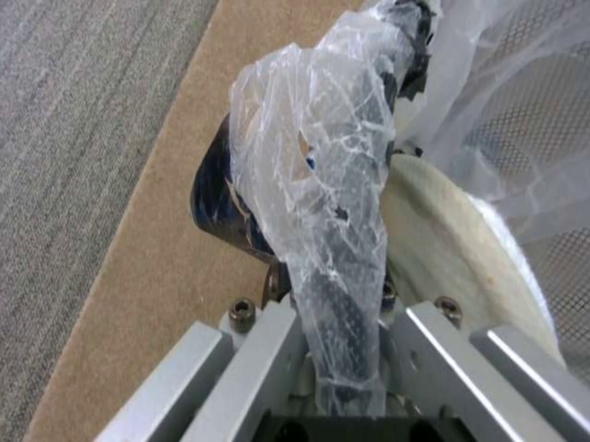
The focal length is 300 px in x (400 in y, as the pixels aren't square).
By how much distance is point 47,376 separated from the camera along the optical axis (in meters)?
0.40

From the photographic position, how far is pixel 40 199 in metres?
0.46

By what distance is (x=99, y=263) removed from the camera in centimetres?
44.6

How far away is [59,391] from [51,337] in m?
0.06

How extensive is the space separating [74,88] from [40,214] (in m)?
0.18

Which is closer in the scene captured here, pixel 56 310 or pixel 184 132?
pixel 56 310

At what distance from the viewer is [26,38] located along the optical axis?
0.54m

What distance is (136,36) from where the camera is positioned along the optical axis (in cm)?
58.0

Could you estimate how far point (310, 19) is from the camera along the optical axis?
2.149 feet

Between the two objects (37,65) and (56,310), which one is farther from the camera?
(37,65)

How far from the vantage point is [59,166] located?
48.1cm

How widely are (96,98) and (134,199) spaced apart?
17.2cm

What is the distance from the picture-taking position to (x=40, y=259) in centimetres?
43.5

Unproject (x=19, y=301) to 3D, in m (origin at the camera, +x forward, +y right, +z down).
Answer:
(0.414, -0.378, 0.081)

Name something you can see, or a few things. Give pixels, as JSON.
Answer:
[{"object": "bag", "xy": [319, 183]}]

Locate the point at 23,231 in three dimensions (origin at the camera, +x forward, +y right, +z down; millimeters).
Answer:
(443, -399, 8)

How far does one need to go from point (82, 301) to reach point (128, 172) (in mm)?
163
